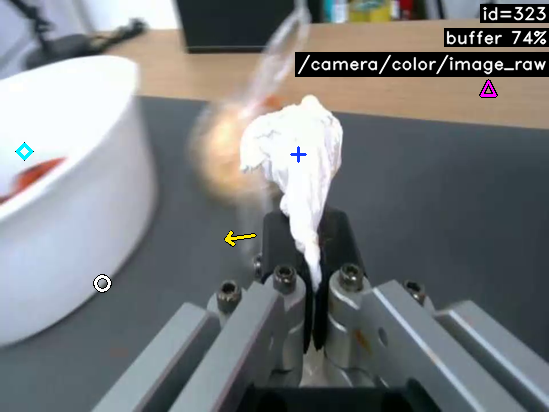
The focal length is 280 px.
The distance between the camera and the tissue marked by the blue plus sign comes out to 4.5 inches.
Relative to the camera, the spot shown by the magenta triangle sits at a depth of 12.9 inches.
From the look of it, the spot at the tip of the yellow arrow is 10.0 inches from the camera.
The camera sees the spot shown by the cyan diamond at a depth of 12.3 inches.
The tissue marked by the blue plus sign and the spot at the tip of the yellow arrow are 6.0 inches apart.
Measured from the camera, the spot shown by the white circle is 9.1 inches away.
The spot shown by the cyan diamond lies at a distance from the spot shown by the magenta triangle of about 21.3 inches.
